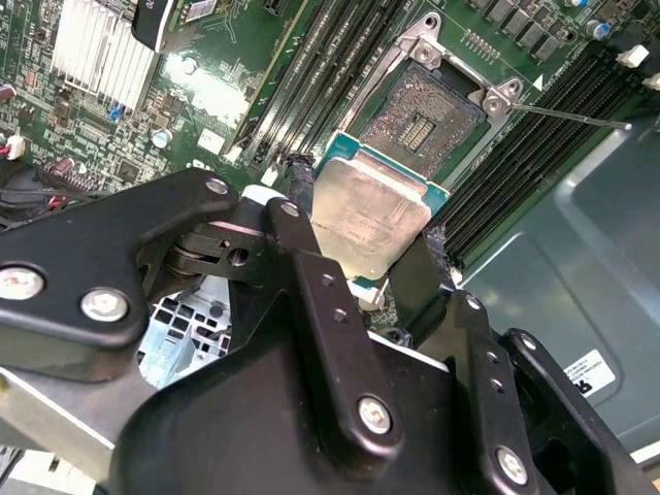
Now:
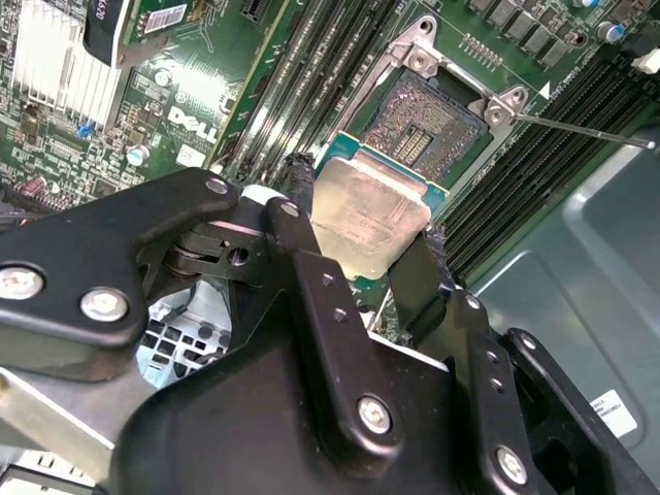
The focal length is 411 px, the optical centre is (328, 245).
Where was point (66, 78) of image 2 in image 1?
[100, 65]
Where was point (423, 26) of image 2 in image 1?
[428, 21]
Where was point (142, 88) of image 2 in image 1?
[169, 75]
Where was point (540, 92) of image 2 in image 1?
[534, 84]
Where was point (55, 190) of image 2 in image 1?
[82, 170]
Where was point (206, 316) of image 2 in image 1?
[217, 295]
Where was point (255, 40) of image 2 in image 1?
[274, 32]
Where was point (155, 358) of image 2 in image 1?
[170, 333]
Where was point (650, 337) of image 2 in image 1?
[628, 302]
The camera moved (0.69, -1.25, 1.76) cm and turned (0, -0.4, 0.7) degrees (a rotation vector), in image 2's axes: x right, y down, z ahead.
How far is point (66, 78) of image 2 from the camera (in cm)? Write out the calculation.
Match in image 1: (100, 65)
Lens distortion: small
Without the rotation = (100, 65) rotated by (0, 0.4, -0.7) degrees = (102, 68)
Parallax in x = 102 - 66 = 36 px
Pixels from centre = 102 - 328 = -226 px
Depth = (focal length * move right - pixels from centre * move ahead) / parallax = (411 * 0.69 - (-226) * 1.76) / 36 = (283.59 - (-397.76)) / 36 = 681.35 / 36 = 18.9 cm
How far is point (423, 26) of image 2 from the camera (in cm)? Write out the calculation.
Match in image 1: (428, 21)
Lens distortion: small
Without the rotation = (428, 21) rotated by (0, 0.4, -0.7) degrees = (428, 19)
Parallax in y = 19 - 26 = -7 px, too small to triangulate
Depth by eye ~ 17.9 cm
